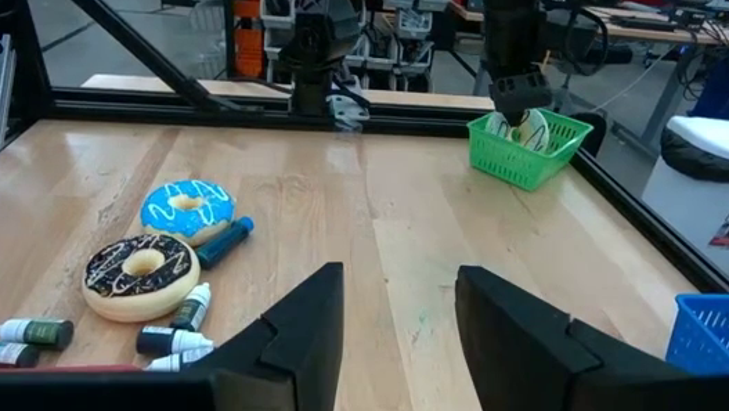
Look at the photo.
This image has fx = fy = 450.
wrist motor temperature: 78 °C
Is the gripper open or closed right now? It's open
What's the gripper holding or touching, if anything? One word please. Nothing
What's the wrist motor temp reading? The wrist motor is reading 78 °C.
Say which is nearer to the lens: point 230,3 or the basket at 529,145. the basket at 529,145
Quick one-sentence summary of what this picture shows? A wooden work table seen past black gripper fingers, with toy donuts and small bottles on the left and green and blue baskets on the right.
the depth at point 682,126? ~148.9 cm
